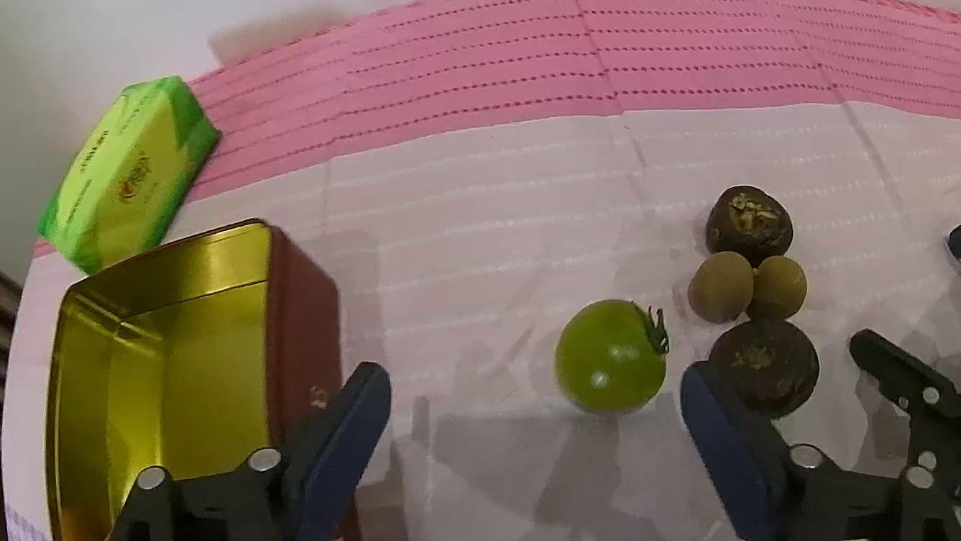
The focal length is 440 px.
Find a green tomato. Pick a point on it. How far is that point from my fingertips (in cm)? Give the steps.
Where the fingertips would meet: at (536, 364), depth: about 13.1 cm
Green tomato: at (610, 352), depth: about 13.1 cm
Forward = object depth - fingertip depth = 13.1 - 13.1 = 0.0 cm
Right of the fingertips: about 2.2 cm
Down from the fingertips: about -0.3 cm
Straight-line distance = sqrt(forward^2 + right^2 + down^2) = sqrt(0.0^2 + 2.2^2 + (-0.3)^2) = 2.2 cm
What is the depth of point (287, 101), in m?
0.251
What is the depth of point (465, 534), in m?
0.133
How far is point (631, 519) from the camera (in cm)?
13.2
